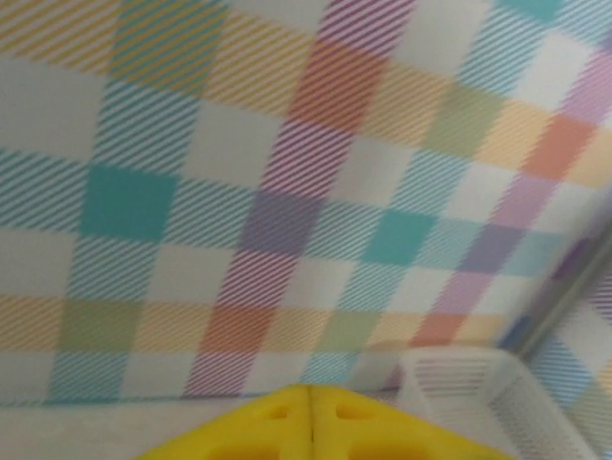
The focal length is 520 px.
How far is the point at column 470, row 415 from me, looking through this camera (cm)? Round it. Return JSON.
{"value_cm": 91}
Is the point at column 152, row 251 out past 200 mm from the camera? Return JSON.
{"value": true}
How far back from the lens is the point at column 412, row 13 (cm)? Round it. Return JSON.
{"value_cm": 51}
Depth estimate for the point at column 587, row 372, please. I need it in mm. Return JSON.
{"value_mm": 866}
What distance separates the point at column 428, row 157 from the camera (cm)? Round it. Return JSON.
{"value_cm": 63}
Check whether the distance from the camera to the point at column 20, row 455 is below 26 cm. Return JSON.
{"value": false}
